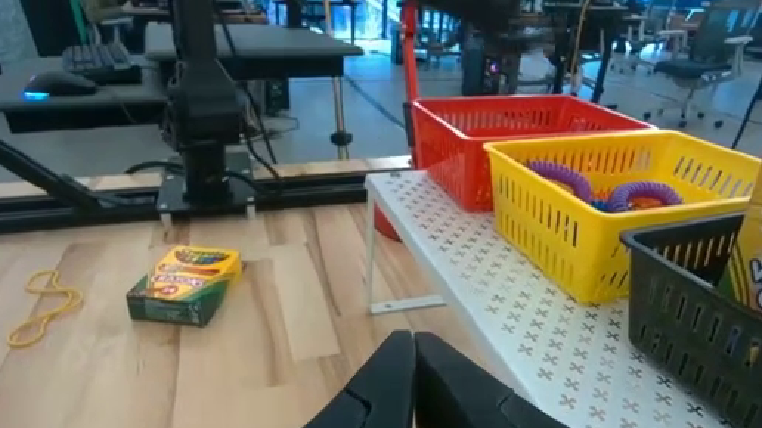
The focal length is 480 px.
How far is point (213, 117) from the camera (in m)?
0.57
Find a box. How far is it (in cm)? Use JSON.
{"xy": [176, 295], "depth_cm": 43.4}
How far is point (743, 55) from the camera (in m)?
4.29
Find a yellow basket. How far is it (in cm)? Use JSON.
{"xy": [563, 233], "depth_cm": 24.1}
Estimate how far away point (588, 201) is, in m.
0.28
